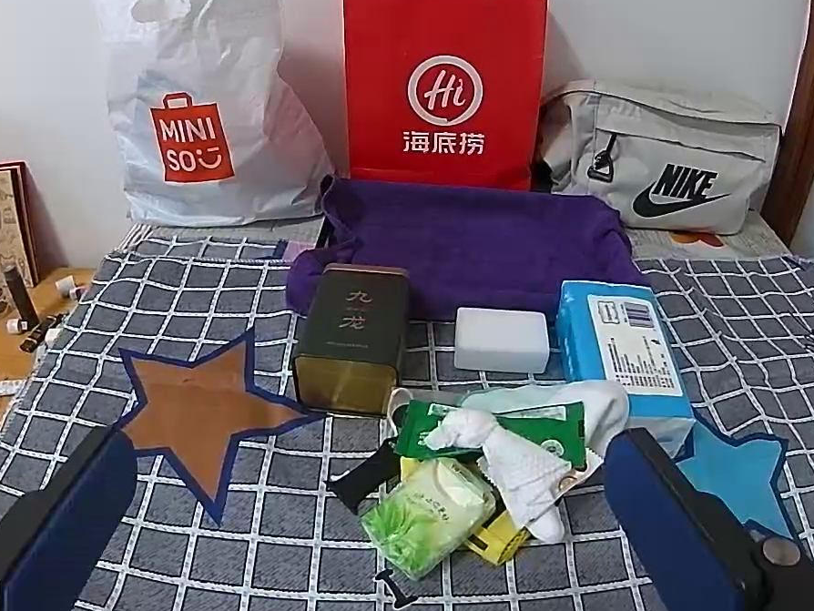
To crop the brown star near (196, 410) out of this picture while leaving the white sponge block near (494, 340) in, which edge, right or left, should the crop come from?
Left
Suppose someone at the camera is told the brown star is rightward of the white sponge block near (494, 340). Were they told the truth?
No
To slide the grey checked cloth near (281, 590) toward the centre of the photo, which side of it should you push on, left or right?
Left
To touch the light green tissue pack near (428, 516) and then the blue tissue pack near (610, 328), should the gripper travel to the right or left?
Right
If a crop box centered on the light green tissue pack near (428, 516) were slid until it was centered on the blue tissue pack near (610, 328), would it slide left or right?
Right
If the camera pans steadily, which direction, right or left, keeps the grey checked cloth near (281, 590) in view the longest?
Left
